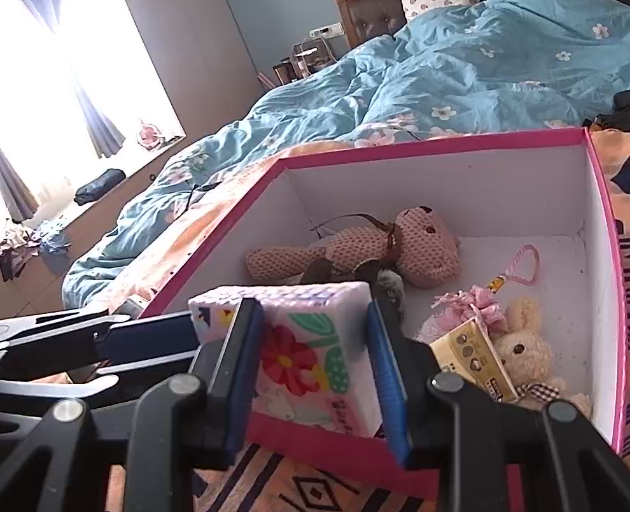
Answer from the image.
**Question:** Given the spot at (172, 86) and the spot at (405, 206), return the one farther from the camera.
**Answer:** The spot at (172, 86) is more distant.

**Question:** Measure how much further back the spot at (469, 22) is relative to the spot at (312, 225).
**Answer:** About 900 millimetres.

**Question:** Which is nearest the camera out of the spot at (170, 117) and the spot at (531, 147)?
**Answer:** The spot at (531, 147) is nearer.

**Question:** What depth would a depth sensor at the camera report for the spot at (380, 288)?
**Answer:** 273 millimetres from the camera.

